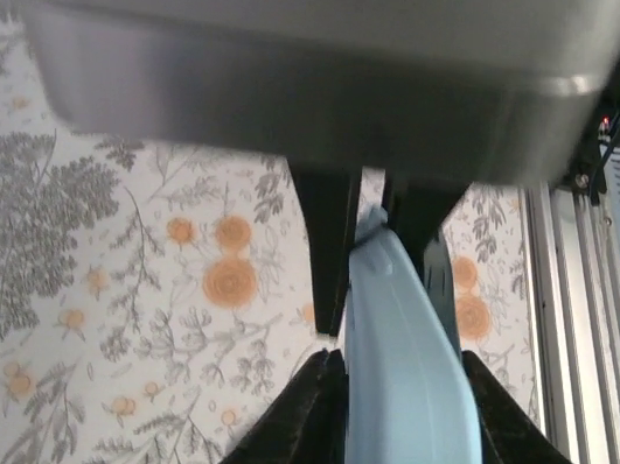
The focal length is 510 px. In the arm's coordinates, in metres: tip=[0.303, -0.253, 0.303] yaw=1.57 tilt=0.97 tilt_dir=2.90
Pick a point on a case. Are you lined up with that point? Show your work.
Case: pixel (405, 373)
Spot straight below the gripper: (392, 379)
Error right in the image ≈ -0.006 m, after correcting for the viewing angle (in raw pixels, the point is right of the landing spot)
Error up in the image ≈ -0.003 m
Image right, in the arm's axes = (cos(yaw), sin(yaw)) = (cos(1.57), sin(1.57)) = (0.001, 1.000)
Image up, in the arm's axes = (-sin(yaw), cos(yaw)) = (-1.000, 0.001)
Move = error right · image right + error up · image up = -0.006 · (0.001, 1.000) + (-0.003) · (-1.000, 0.001) = (0.003, -0.006) m
Target = tip + move = (0.303, -0.253) + (0.003, -0.006) = (0.306, -0.259) m
Distance to move = √(0.003² + (-0.006)²) = 0.007 m
Lined up (within 0.02 m)? 0.007 < 0.02, so yes
